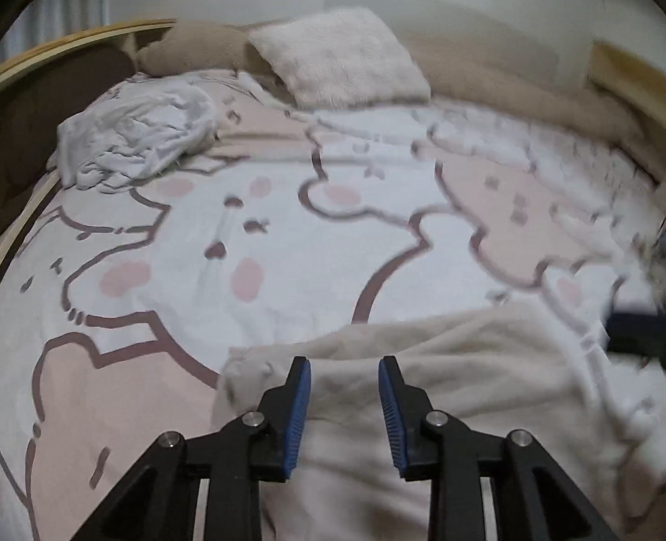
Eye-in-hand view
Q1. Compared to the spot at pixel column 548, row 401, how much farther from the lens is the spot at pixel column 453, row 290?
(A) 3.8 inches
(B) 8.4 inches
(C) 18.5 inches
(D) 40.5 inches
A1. A

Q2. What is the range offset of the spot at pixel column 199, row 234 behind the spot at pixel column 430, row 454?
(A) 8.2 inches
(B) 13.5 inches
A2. A

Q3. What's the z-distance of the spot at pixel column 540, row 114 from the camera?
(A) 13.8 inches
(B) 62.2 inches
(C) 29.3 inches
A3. C

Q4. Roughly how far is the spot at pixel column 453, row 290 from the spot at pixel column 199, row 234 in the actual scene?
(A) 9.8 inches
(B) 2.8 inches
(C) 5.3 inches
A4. A

